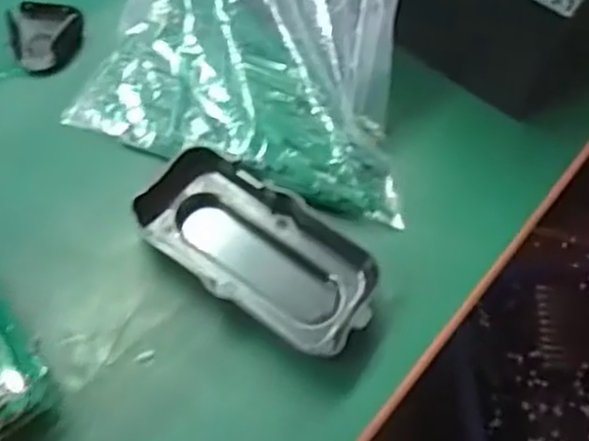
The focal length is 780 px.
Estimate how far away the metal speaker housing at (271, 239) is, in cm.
34.5
